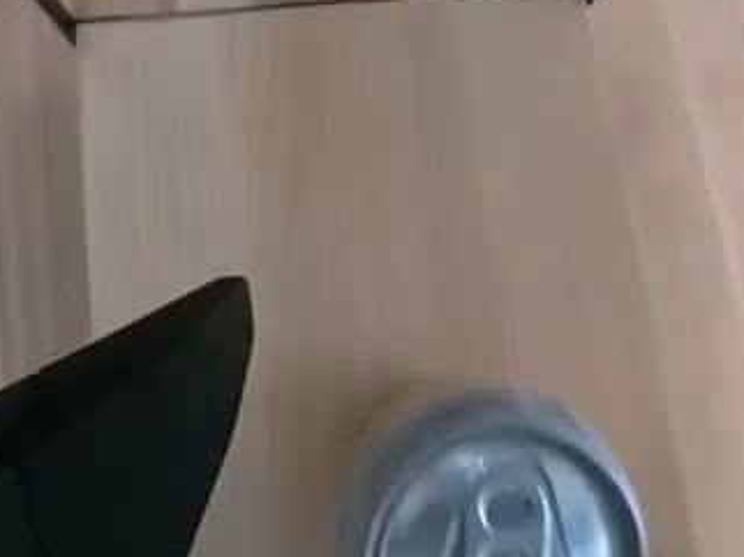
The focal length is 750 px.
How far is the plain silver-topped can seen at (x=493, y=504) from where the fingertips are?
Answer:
approx. 58 mm
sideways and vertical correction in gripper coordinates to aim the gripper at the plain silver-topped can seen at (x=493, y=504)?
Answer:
left: 8 mm, then down: 55 mm
